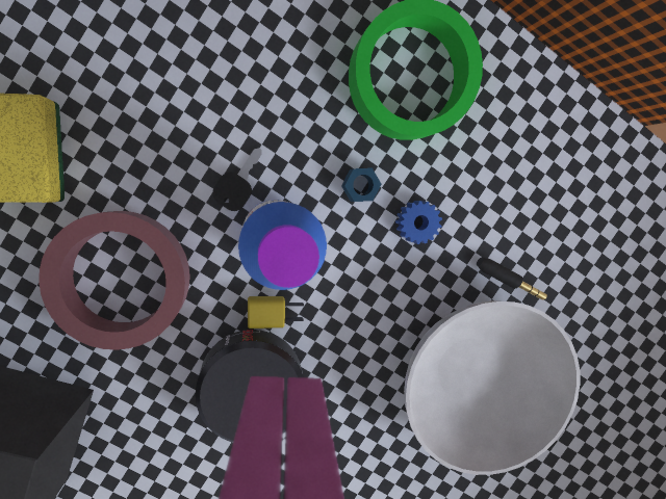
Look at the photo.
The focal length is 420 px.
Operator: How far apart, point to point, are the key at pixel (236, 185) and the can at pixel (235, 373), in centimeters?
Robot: 14 centimeters
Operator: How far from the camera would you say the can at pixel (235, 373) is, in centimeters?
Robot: It's roughly 31 centimeters from the lens.
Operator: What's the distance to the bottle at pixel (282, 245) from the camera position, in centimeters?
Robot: Close to 20 centimeters.
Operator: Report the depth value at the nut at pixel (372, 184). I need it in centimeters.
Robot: I'd say 34 centimeters.
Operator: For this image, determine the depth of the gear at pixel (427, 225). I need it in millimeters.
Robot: About 350 millimeters.
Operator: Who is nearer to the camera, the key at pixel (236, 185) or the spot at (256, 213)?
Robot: The spot at (256, 213) is closer.
